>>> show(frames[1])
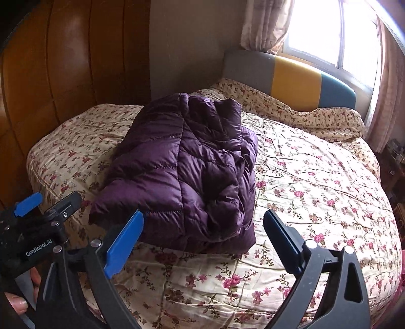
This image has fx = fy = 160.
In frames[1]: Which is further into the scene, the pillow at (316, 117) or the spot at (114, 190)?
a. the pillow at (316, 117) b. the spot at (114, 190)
a. the pillow at (316, 117)
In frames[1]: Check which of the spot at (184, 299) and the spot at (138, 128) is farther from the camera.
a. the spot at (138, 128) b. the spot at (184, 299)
a. the spot at (138, 128)
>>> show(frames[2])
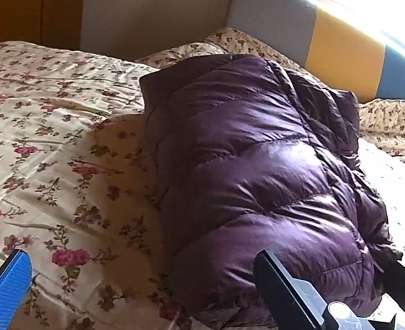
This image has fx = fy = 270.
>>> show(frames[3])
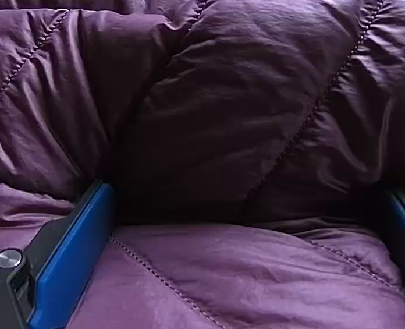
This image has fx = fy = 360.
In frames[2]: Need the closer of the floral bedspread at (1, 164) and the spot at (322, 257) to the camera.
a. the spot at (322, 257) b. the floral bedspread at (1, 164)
a. the spot at (322, 257)
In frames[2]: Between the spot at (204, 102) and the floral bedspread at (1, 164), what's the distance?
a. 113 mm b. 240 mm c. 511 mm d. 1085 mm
b. 240 mm
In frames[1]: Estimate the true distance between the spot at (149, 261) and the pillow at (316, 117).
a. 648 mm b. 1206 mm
b. 1206 mm
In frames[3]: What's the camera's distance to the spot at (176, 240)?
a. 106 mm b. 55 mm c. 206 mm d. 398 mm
a. 106 mm
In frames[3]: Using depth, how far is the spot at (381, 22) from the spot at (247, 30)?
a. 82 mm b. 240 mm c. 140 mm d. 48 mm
d. 48 mm
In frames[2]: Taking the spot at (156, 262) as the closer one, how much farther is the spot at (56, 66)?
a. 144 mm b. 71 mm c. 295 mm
c. 295 mm
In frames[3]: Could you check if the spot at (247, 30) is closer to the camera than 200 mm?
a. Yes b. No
a. Yes
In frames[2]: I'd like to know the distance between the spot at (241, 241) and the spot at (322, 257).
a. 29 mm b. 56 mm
b. 56 mm
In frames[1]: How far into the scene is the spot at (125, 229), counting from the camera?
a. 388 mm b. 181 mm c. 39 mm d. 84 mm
d. 84 mm
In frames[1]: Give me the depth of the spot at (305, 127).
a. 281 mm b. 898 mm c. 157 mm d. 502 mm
b. 898 mm
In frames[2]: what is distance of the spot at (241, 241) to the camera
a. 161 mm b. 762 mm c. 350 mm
a. 161 mm
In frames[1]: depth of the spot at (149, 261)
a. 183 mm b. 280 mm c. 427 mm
a. 183 mm
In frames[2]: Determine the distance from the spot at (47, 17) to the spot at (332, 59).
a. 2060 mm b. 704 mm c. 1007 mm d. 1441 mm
d. 1441 mm
